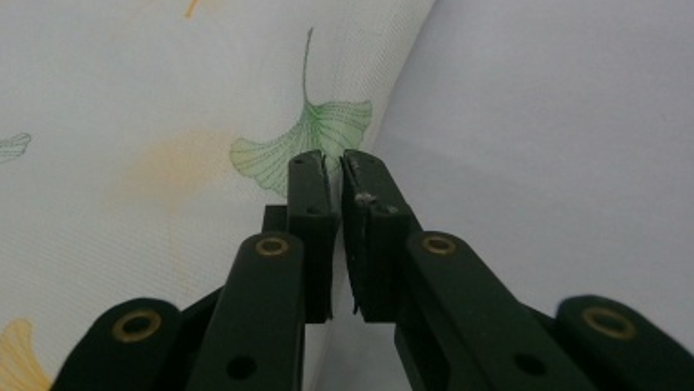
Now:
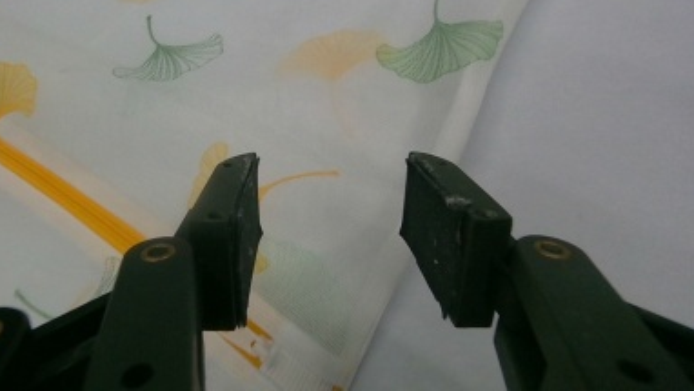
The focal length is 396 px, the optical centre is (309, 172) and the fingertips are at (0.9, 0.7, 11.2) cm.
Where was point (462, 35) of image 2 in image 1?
[332, 126]
